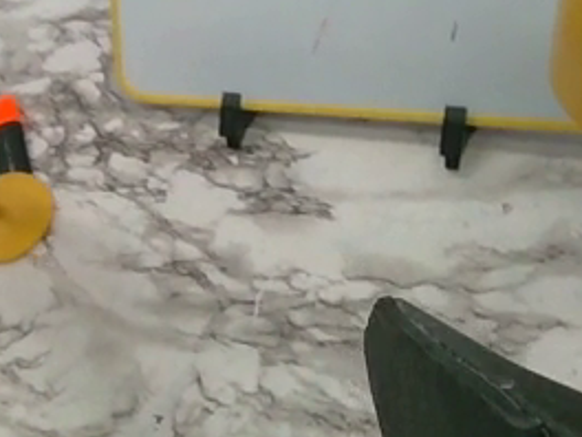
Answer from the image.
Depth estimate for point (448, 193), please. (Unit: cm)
about 56.3 centimetres
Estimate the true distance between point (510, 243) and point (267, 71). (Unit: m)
about 0.193 metres
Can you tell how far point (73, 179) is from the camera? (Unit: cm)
about 64.2 centimetres
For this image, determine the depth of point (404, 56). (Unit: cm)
about 55.9 centimetres
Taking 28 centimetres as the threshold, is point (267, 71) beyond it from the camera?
yep
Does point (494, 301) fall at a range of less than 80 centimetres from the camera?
yep
